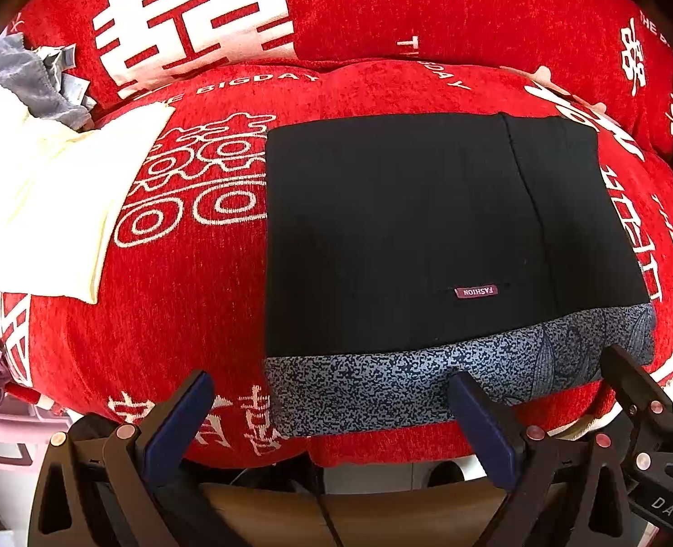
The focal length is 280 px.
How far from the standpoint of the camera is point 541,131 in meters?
0.145

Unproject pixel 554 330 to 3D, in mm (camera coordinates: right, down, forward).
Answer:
(111, 27, 108)

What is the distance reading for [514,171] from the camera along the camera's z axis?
14.2 cm

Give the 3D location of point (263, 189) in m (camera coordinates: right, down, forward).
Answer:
(-0.063, -0.074, 0.233)

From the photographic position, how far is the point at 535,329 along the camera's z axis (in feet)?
0.360

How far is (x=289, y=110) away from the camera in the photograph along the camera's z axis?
0.302 meters

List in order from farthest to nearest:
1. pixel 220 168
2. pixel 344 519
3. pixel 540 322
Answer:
pixel 220 168, pixel 344 519, pixel 540 322

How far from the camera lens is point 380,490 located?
501 millimetres

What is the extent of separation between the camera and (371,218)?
14.5 cm

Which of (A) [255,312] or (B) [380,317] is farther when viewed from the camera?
(A) [255,312]

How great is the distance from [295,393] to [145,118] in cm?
40.3

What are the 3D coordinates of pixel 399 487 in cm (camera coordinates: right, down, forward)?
(15.3, 49.6, 50.0)

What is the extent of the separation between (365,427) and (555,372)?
0.332ft

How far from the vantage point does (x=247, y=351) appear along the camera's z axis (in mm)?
186

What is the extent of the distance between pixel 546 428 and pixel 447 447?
9.5 cm

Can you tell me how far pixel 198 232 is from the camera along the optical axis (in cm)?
20.8

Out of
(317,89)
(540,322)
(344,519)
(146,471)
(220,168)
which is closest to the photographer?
(146,471)

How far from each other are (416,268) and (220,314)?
0.140 metres

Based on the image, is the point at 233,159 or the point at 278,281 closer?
the point at 278,281

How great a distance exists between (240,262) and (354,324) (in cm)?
11.8

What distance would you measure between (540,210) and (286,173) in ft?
0.525

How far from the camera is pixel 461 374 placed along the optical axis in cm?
10.0

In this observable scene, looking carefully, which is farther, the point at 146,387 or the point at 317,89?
the point at 317,89
